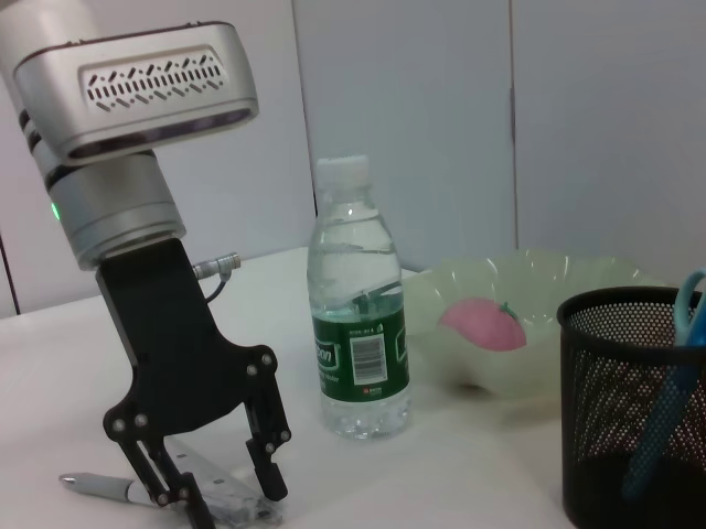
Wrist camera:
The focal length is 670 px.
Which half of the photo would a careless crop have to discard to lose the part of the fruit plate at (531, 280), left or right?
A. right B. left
A
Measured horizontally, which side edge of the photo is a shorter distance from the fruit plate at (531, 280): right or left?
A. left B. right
B
